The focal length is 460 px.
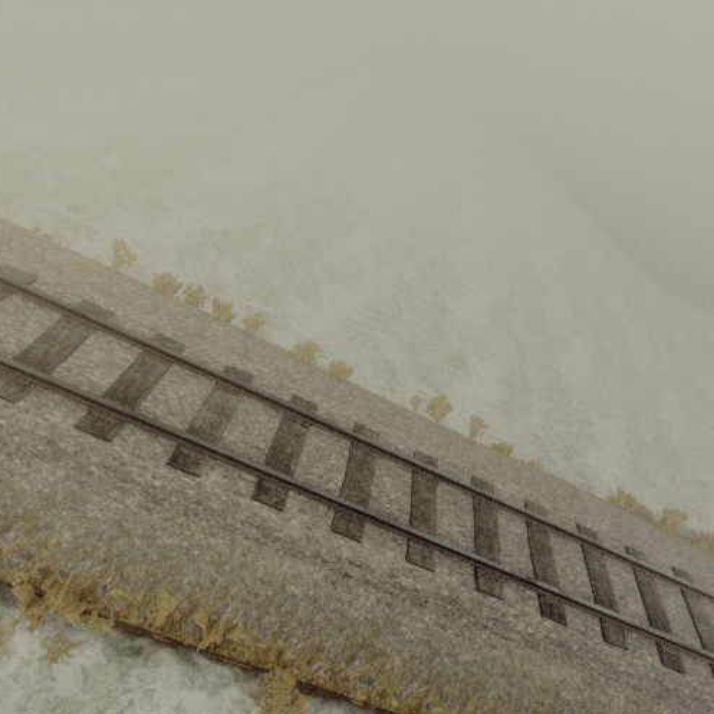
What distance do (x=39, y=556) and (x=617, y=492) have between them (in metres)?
14.1

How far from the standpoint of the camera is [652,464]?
1553 centimetres

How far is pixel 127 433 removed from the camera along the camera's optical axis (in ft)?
24.0

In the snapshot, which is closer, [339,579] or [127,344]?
[339,579]

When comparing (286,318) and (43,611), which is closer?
(43,611)

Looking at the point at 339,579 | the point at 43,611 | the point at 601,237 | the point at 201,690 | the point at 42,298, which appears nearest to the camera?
the point at 43,611

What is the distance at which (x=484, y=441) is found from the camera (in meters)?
12.4

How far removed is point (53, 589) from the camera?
5941 millimetres

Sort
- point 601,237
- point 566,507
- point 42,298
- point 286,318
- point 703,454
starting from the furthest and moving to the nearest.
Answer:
1. point 601,237
2. point 703,454
3. point 286,318
4. point 566,507
5. point 42,298

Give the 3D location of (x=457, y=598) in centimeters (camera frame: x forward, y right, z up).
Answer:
(776, 173, -414)

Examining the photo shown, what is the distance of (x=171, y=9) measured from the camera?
28.8m

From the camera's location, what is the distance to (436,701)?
270 inches

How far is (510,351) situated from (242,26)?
32393 mm

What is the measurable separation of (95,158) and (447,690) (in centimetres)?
1629

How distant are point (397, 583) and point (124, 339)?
641cm

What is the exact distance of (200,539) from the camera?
679 cm

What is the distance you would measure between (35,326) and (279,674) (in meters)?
6.78

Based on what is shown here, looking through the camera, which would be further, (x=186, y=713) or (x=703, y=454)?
(x=703, y=454)

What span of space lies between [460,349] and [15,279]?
11.9 meters

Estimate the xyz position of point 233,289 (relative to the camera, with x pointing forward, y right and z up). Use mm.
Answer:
(12482, -3302, 1807)

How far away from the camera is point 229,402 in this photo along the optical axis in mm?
8484
